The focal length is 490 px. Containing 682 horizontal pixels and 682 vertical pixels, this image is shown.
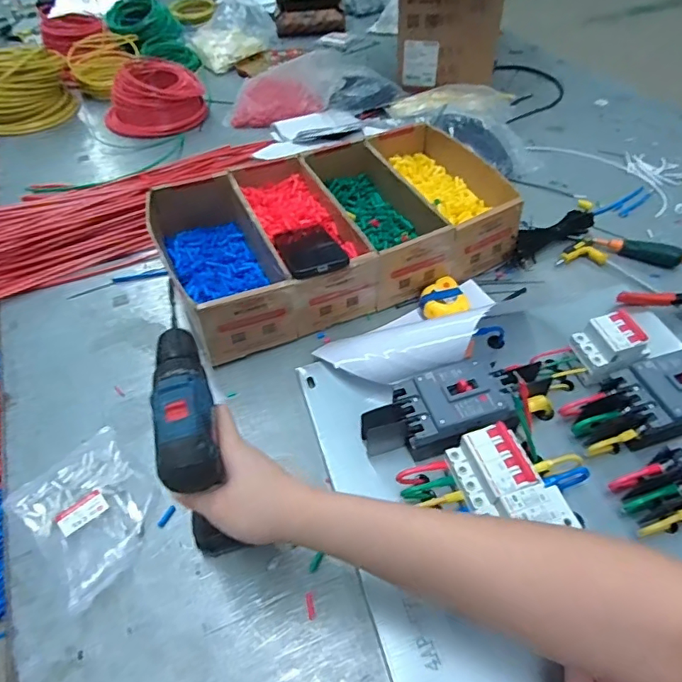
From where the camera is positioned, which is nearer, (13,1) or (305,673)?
(305,673)

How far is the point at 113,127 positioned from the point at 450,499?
3.821 ft

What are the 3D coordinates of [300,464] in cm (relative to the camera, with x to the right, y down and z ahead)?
(-4.9, 14.7, 59.0)

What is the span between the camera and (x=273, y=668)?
1.485 feet

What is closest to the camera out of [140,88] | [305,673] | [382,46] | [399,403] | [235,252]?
[305,673]

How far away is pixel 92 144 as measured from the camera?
1.151m

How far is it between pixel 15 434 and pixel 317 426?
382mm

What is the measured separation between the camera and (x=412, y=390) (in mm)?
567

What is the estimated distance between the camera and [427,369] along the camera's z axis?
22.94 inches

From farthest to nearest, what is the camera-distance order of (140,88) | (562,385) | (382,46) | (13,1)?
(13,1) > (382,46) > (140,88) > (562,385)

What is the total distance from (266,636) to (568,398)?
0.445 m

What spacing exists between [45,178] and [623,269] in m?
1.137

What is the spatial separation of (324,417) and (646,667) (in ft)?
1.302

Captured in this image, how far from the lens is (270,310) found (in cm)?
66.0

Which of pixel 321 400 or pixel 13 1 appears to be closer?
pixel 321 400

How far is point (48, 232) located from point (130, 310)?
0.789 feet

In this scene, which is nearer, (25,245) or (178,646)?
(178,646)

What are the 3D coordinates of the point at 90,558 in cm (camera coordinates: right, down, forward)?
(-25.8, 22.4, 51.0)

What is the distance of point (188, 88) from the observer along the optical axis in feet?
3.984

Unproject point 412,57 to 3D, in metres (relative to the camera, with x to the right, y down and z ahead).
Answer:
(0.179, -0.705, 1.231)

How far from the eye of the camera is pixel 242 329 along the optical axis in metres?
0.660

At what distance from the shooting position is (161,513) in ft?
1.815

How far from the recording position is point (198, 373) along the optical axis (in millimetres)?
428
